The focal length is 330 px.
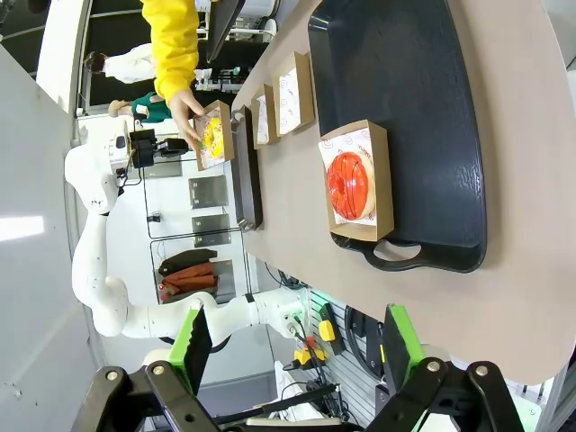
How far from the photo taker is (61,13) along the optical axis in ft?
9.396

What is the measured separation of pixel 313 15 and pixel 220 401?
4981 millimetres

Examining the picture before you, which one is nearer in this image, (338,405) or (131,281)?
(338,405)

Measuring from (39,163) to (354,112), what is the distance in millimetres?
3464

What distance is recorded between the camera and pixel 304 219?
675 millimetres

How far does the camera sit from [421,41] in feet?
0.979

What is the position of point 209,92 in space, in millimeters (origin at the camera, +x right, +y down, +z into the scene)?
(-769, -1269, 2933)

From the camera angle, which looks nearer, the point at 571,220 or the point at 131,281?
the point at 571,220

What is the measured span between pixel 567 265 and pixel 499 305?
85 mm

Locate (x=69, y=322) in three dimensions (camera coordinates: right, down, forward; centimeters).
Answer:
(-243.7, 110.3, 295.7)

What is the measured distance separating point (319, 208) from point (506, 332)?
41.0 centimetres

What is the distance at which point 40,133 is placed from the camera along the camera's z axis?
8.671ft

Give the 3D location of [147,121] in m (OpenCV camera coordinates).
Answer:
(-1.308, -0.946, 2.734)

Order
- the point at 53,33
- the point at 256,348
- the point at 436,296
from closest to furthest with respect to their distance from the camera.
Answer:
the point at 436,296
the point at 53,33
the point at 256,348

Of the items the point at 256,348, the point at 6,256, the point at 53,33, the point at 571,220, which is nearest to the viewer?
the point at 571,220

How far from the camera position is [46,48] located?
2.880m

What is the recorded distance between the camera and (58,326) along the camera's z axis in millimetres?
2625

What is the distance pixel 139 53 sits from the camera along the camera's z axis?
2.003 m

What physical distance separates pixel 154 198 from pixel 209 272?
1231mm

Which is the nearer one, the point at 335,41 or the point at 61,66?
the point at 335,41

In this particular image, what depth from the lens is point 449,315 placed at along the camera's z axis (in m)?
0.321

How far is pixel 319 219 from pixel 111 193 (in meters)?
0.494

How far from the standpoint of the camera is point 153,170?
4.113 m
